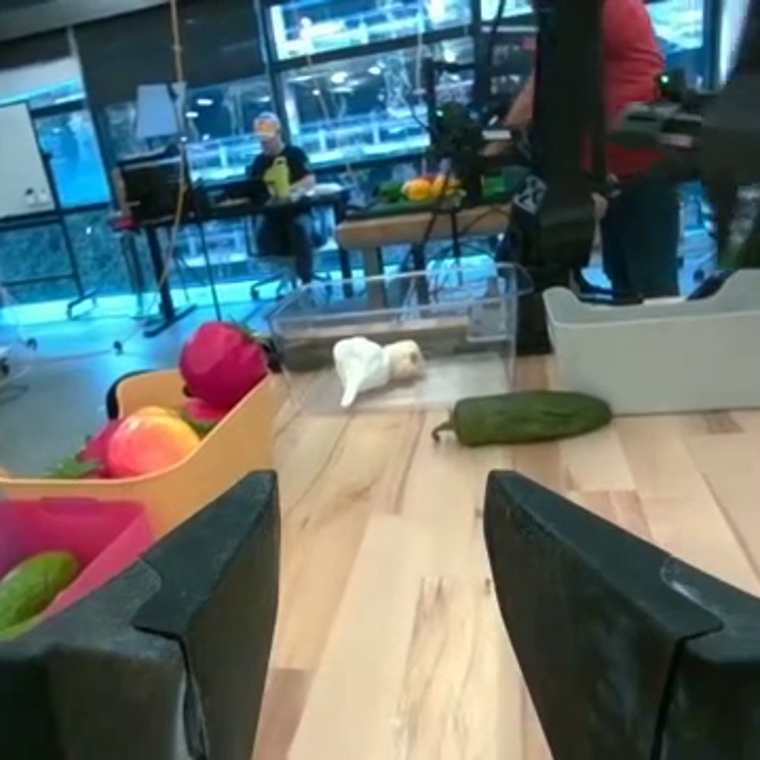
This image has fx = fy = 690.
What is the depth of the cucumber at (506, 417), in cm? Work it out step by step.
Physical size ≈ 13.0 cm
Edge pixels: (443, 422), (609, 411)
Size in pixels = sqrt((609 - 443)^2 + (422 - 411)^2) = 166 px
Distance = focal length * physical size / size in pixels = 690 * 13.0 / 166 = 54.0 cm
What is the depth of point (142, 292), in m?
4.464
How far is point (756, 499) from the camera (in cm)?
41.9
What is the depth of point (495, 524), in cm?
10.0
